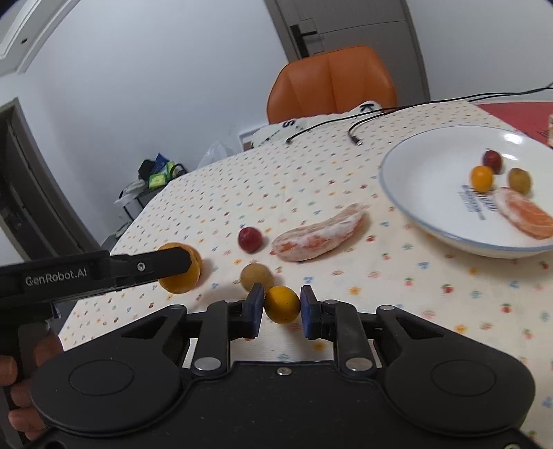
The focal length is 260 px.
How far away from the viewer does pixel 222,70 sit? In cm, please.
144.9
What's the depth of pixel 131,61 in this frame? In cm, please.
136.1
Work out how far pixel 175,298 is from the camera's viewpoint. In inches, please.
9.2
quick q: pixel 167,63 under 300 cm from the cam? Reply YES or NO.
YES
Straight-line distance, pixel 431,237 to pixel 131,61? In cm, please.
212.0
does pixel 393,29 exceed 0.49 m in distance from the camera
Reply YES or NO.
YES
